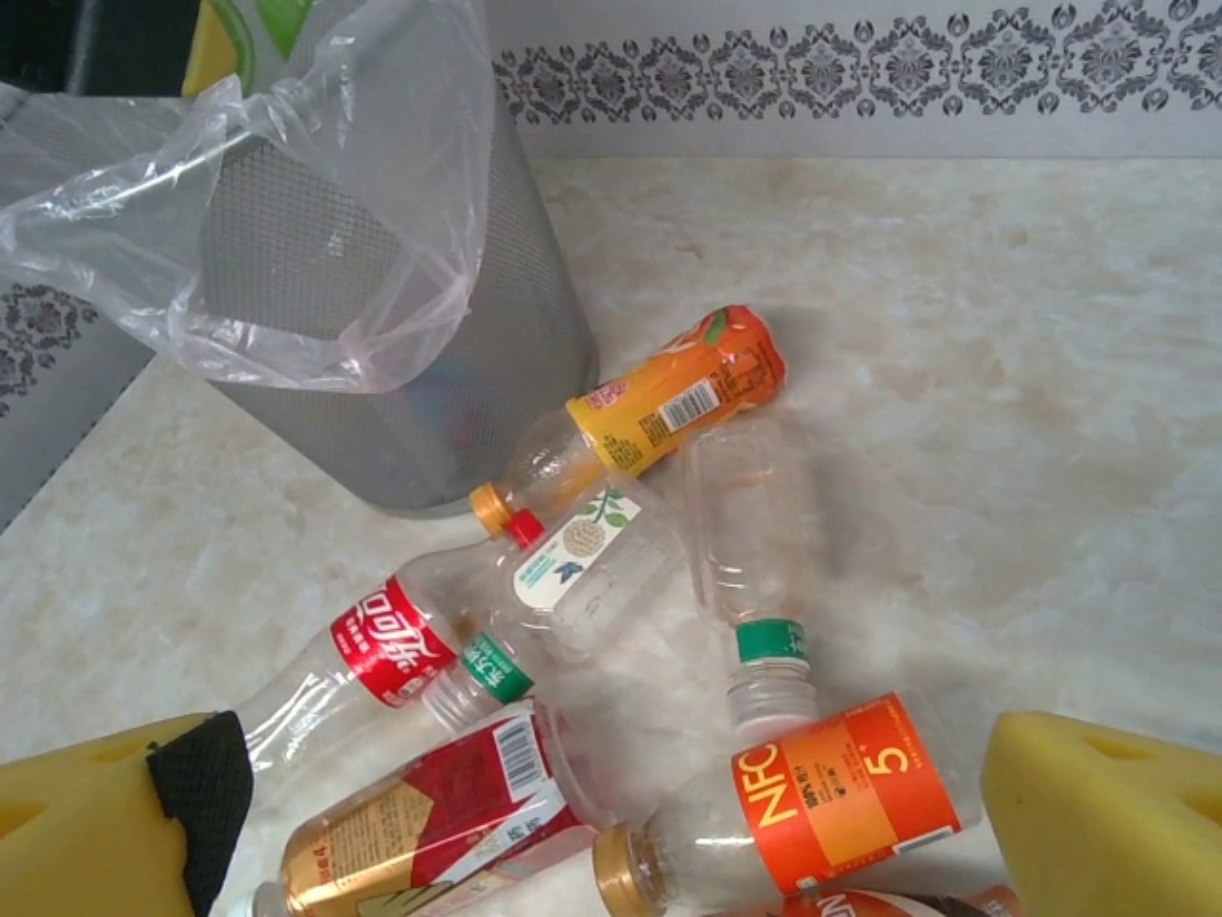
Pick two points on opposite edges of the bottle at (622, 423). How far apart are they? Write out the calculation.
Actual size: about 20.1 cm
Edges: (474, 510), (769, 338)
Size in the image = sqrt((769 - 474)^2 + (510 - 338)^2) = 341 px
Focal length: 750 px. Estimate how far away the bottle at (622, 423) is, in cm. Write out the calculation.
Depth = focal length * actual size / size in the image = 750 * 20.1 / 341 = 44.2 cm
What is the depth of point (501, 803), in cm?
32.3
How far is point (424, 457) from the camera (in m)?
0.44
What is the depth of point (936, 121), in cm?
53.6
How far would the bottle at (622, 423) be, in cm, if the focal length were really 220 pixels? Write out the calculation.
Depth = focal length * actual size / size in the image = 220 * 20.1 / 341 = 13.0 cm
